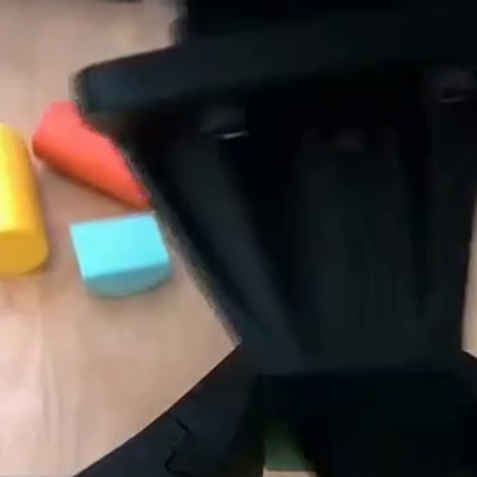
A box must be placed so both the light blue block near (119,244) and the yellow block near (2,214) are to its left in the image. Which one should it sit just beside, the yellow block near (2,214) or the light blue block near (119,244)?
The light blue block

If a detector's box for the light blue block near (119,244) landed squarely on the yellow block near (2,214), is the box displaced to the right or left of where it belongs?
Left

